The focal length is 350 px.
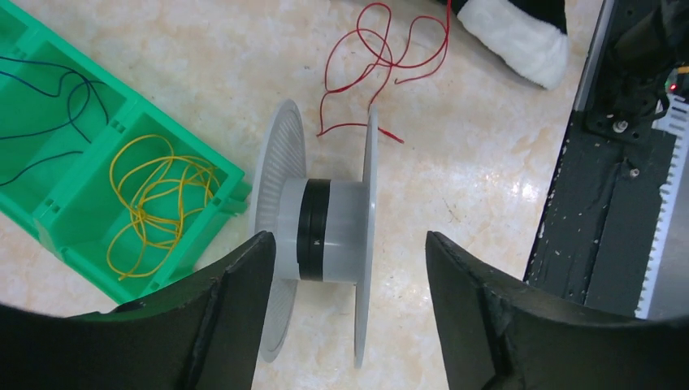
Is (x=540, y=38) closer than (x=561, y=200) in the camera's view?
Yes

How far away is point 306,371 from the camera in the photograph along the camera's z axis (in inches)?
14.31

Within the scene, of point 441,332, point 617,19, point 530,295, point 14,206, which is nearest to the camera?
point 530,295

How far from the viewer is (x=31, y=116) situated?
0.356m

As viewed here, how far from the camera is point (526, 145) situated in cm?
39.3

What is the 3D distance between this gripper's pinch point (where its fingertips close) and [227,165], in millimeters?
199

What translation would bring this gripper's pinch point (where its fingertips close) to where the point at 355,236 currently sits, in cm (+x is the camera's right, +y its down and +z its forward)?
(0.4, 1.0, 9.5)

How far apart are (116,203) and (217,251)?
0.370 feet

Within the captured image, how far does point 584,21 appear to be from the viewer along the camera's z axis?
0.411m

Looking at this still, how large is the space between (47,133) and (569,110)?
0.584m

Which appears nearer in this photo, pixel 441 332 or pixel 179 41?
pixel 441 332

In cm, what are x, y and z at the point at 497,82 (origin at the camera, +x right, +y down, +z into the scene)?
(17.0, -13.0, 40.2)

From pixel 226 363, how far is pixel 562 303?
86 mm

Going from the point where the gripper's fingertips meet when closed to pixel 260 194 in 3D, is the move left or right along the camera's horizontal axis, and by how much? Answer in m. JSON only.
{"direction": "left", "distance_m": 0.051}

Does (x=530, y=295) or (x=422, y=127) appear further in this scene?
(x=422, y=127)

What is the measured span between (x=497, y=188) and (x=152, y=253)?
38.1 cm

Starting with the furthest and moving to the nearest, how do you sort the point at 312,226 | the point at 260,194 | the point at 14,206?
the point at 14,206 > the point at 312,226 > the point at 260,194

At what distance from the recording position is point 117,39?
0.411m

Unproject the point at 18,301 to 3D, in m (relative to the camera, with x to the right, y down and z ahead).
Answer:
(-0.356, 0.114, 0.373)

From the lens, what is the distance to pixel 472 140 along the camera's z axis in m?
0.394

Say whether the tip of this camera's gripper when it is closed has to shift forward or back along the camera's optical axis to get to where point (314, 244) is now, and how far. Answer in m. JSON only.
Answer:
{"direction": "forward", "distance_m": 0.094}

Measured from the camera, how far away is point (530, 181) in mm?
388

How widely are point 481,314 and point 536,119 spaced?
0.376 m

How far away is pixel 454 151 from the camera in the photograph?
0.393 m

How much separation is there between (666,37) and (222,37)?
1.469 feet

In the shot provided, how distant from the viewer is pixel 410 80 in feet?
1.323

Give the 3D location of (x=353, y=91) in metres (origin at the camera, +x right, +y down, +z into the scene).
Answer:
(0.004, -0.119, 0.402)
